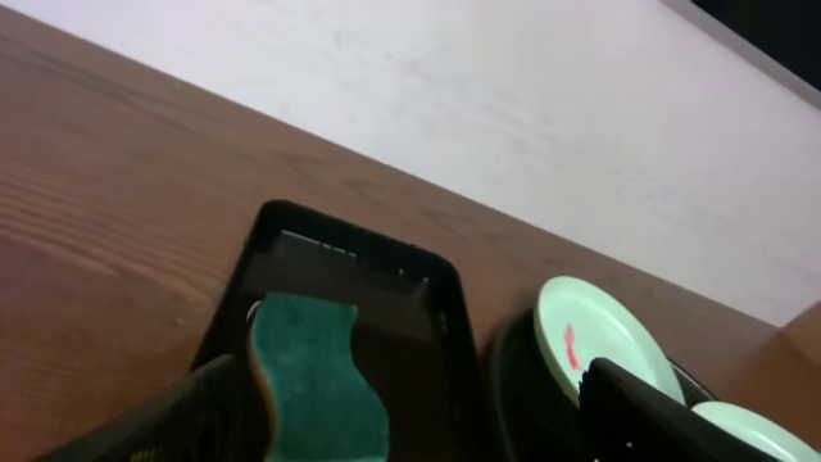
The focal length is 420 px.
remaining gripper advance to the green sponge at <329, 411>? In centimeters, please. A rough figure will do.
I'd say 10 centimeters.
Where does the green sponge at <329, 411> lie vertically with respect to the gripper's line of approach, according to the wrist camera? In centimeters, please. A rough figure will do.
12 centimeters down relative to the gripper axis.
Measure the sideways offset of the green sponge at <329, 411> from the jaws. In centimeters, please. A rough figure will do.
5 centimeters to the left, roughly.
